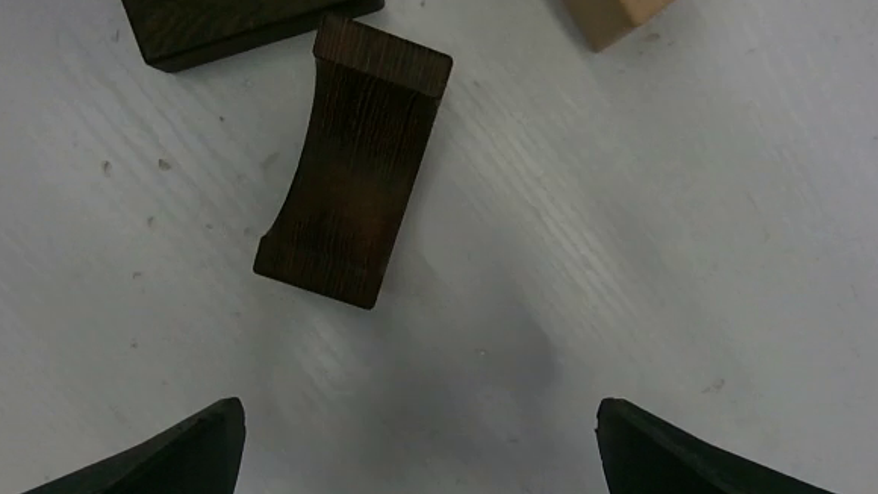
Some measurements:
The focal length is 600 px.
Q: Judging by the image, how wide do you think the arch block at (353,159) is in millimeters?
A: 28 mm
Q: distance the flat dark block at (245,0) and the arch block at (353,159)
[millimeters]
A: 44 mm
Q: How long is the arch block at (353,159) in reality in millimeters?
A: 62 mm
Q: What distance separates the arch block at (353,159) from the camera in millimeters?
A: 144 mm
